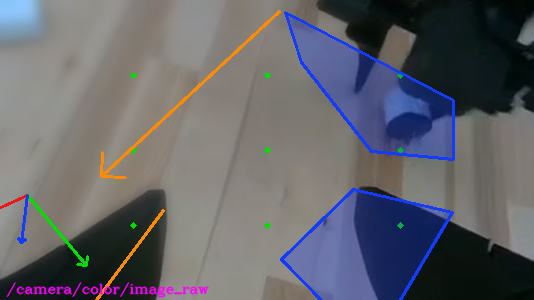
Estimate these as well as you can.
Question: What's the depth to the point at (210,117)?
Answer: around 35.0 cm

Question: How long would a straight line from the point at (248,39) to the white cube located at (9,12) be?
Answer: around 19.7 cm

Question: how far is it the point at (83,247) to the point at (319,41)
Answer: around 37.1 cm

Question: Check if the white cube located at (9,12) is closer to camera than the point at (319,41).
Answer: yes

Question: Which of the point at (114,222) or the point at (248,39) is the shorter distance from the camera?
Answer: the point at (114,222)

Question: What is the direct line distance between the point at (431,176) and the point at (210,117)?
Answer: around 18.4 cm

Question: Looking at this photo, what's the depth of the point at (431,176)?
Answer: around 37.1 cm

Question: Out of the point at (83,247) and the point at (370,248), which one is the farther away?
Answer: the point at (370,248)

